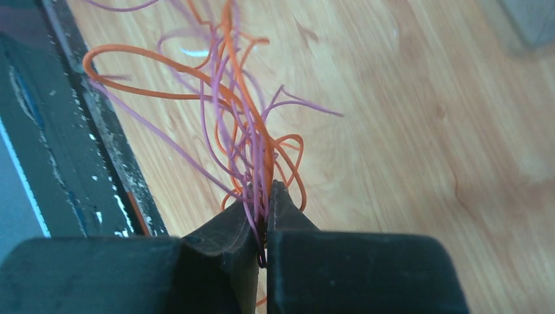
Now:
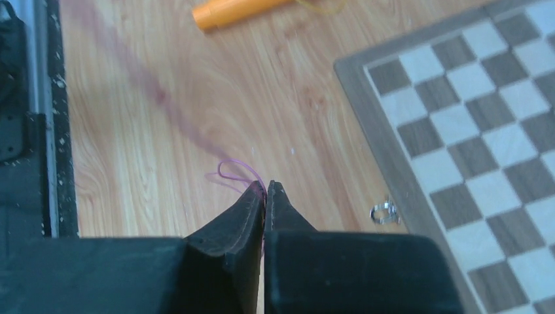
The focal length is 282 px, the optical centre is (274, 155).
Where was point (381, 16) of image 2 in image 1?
out of view
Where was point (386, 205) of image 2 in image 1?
out of view
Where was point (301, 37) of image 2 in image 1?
out of view
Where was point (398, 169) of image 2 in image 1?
out of view
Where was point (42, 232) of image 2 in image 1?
[52, 43]
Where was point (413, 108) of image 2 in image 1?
out of view
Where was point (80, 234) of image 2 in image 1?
[82, 34]
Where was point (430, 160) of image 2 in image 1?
out of view
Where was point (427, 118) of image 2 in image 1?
out of view
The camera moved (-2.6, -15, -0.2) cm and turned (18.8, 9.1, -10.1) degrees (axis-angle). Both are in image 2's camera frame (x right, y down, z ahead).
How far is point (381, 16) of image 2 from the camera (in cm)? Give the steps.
In image 1: out of view, so can't triangulate
Depth by eye ≈ 29.8 cm
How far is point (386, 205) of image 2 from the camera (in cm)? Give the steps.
In image 1: out of view, so can't triangulate
Depth by eye ≈ 24.7 cm
